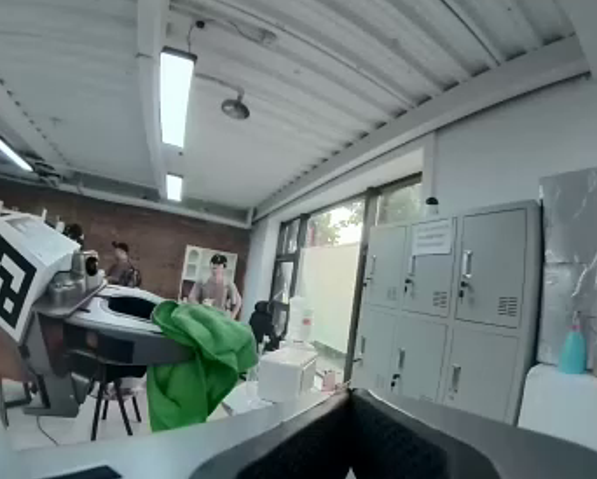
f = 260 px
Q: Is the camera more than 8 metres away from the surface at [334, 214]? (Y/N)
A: N.
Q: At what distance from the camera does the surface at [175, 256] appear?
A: ~5.06 metres.
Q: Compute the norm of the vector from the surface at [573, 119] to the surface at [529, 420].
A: ~1.43 metres.
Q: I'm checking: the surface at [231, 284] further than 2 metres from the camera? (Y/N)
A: Y.
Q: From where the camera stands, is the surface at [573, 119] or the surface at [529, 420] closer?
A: The surface at [529, 420].
